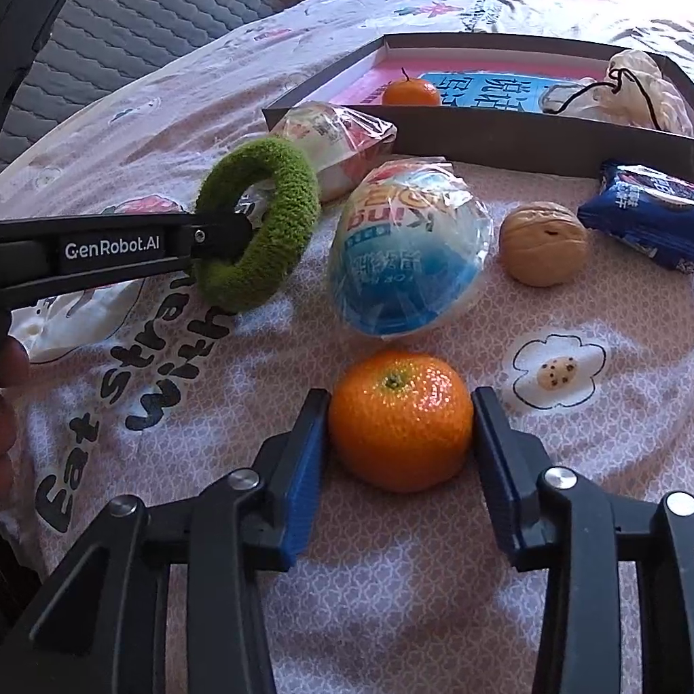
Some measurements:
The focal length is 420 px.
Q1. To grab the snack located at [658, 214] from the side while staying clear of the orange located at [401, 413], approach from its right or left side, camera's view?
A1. right

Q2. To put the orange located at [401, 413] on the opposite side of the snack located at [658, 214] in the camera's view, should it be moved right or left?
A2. right

